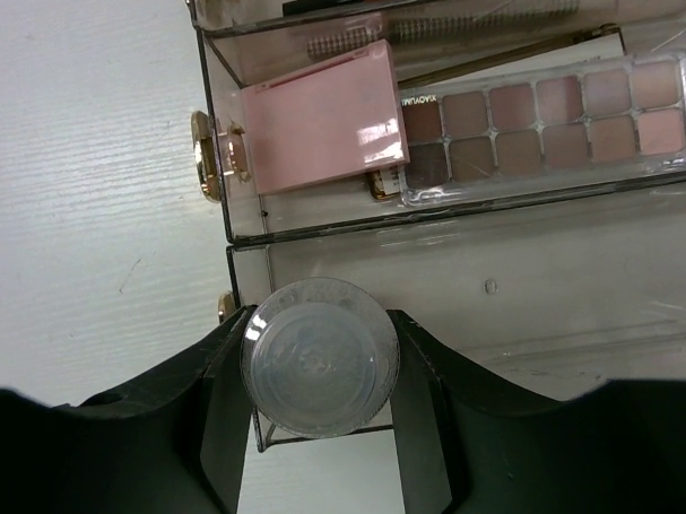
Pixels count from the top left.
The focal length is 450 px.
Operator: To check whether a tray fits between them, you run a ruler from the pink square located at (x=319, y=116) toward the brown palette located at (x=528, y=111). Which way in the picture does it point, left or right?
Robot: right
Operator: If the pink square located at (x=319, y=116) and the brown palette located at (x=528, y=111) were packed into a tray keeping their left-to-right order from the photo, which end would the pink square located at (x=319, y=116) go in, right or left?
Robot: left
